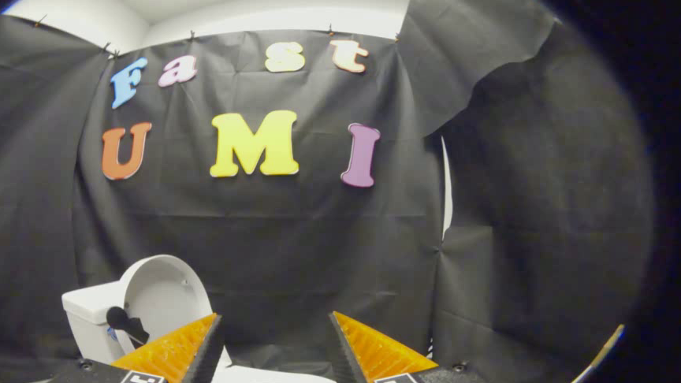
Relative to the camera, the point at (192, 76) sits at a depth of 1.062 metres.
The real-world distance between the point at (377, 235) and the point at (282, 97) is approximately 0.870 metres.
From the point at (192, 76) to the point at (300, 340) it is 1.693 metres.
